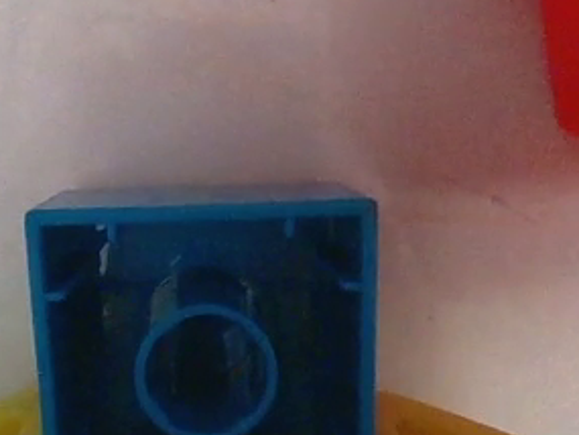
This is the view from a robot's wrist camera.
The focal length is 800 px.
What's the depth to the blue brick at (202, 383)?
~83mm.
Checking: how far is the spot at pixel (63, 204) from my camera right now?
~75mm.
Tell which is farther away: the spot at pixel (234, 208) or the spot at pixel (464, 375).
The spot at pixel (464, 375).
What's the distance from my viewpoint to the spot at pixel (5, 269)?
~93mm.
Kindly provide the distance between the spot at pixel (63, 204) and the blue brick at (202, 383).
~23mm.
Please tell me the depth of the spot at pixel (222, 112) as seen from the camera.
~94mm.
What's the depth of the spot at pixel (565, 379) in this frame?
~103mm.
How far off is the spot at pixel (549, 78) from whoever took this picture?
~98mm.
